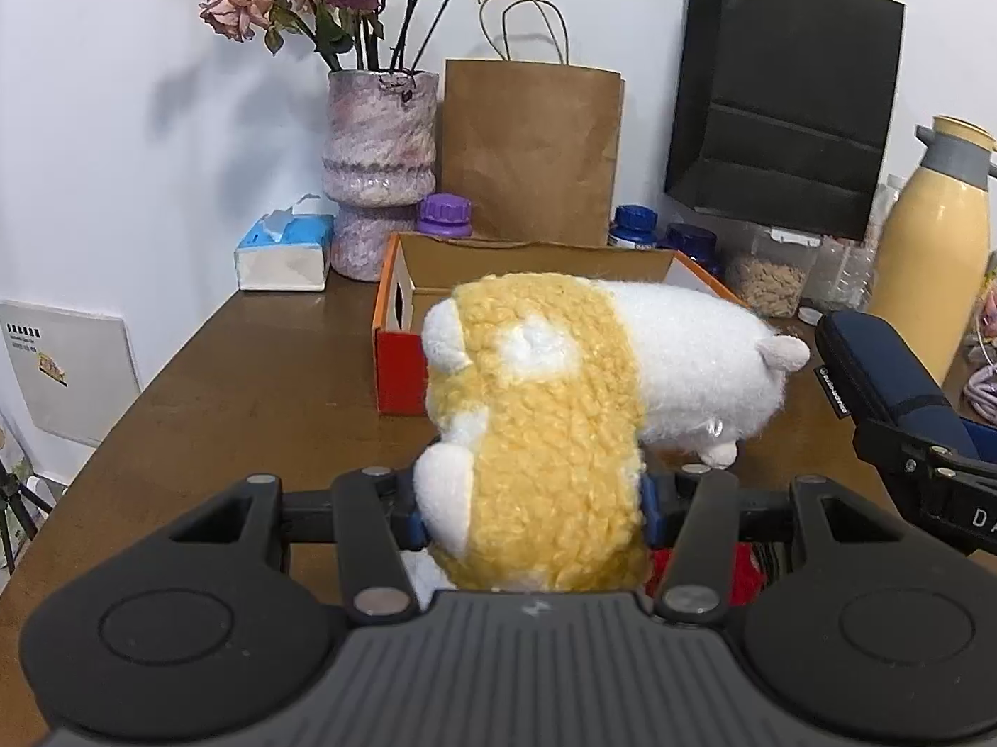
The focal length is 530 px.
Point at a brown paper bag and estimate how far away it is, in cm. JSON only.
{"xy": [532, 132], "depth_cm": 56.4}
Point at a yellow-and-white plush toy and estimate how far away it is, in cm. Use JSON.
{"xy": [551, 375], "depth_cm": 12.2}
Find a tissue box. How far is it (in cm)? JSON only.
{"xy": [283, 254], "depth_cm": 51.7}
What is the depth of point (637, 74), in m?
0.606
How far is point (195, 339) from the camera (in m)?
0.425
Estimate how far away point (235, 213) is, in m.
0.649
